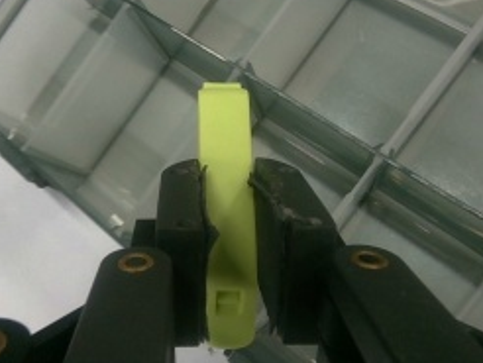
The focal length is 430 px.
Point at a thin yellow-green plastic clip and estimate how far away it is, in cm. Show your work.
Pixel: (232, 301)
Endpoints: (221, 82), (234, 349)
Size in the image = sqrt((234 - 221)^2 + (349 - 82)^2) = 267 px
Real size: about 5.8 cm
Depth = focal length * real size / size in the image = 430 * 5.8 / 267 = 9.3 cm
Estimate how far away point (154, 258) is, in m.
0.072
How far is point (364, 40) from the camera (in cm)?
15.8
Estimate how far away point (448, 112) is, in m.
0.146
